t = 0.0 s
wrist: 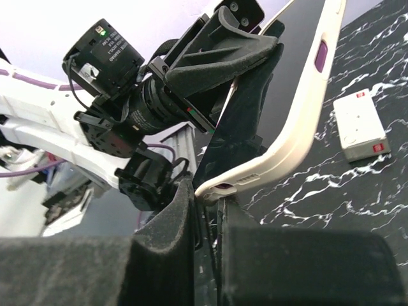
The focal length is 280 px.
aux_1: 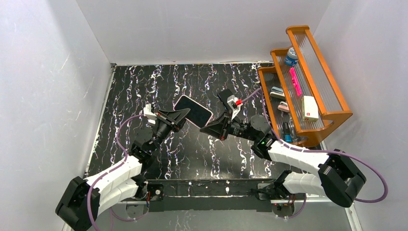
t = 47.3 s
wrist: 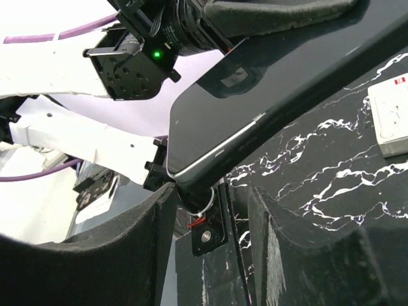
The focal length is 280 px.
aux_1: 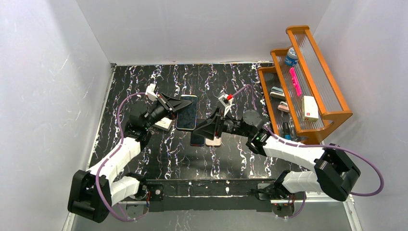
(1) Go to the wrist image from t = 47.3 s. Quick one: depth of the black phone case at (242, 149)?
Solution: 12.0 centimeters
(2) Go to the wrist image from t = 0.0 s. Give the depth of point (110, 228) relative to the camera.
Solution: 65.3 centimeters
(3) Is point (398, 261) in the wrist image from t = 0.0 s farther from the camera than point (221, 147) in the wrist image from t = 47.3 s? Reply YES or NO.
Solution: YES
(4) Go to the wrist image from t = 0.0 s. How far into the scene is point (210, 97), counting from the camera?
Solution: 20.6 centimeters
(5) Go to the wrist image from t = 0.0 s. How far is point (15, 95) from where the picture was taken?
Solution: 36.3 centimeters
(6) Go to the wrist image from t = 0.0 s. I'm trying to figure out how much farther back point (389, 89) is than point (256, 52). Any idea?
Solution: 26.5 centimeters
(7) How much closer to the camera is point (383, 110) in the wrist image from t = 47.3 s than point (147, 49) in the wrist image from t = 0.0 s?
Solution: 29.5 centimeters
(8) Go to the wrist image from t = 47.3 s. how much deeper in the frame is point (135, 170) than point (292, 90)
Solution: 32.4 centimeters
